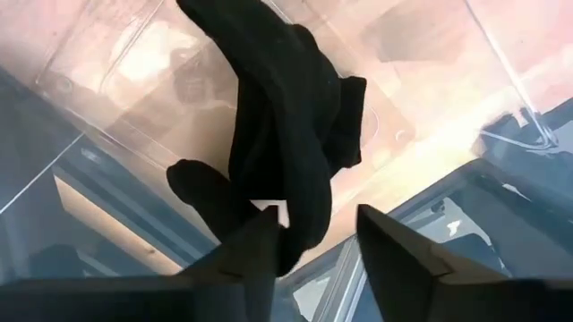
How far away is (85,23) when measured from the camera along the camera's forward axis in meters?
0.164

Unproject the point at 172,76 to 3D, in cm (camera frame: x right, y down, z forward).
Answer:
(-7.4, -5.6, 18.4)

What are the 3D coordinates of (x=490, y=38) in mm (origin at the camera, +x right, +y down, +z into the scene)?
(137, -85, 194)

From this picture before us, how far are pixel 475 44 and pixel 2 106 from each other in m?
0.310

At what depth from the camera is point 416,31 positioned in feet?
0.614

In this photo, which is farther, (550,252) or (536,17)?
(550,252)

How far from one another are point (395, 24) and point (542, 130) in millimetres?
159

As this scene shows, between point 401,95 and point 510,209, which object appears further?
point 510,209

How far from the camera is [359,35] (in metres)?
0.184

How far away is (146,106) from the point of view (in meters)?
0.191

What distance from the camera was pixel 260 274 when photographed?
0.234 feet

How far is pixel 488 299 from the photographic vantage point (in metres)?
0.044

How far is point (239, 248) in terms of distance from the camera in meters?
0.070

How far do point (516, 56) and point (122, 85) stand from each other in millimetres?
268

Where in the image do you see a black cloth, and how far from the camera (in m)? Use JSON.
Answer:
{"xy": [286, 125], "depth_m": 0.098}

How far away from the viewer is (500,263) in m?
0.245

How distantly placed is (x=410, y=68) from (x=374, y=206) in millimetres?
116

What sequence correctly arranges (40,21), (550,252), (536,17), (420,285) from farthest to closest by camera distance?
(550,252) > (536,17) > (40,21) > (420,285)
